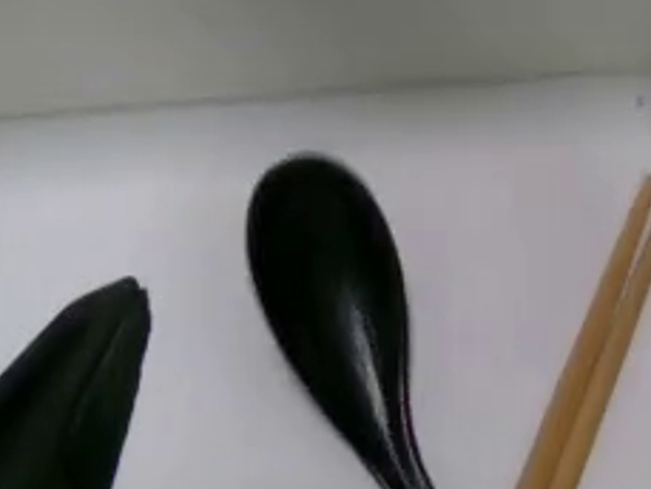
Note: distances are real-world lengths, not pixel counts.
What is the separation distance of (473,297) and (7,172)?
132 millimetres

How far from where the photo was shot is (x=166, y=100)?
27.4 centimetres

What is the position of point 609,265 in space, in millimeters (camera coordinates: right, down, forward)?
(78, 6, 246)

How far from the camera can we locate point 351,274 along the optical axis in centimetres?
23.8

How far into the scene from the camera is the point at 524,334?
243mm

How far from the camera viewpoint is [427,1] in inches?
9.67

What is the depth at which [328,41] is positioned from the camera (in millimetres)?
257

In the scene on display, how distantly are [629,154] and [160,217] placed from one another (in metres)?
0.133

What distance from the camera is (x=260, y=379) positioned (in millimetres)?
239

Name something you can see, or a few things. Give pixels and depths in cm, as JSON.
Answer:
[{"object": "black spoon", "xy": [362, 362], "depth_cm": 22.9}]

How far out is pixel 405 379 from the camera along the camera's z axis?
0.231m

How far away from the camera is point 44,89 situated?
0.268m

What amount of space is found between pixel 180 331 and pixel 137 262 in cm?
2.3

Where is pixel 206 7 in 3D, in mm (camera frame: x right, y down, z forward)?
(-29, -59, 244)

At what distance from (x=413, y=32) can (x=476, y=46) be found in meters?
0.019
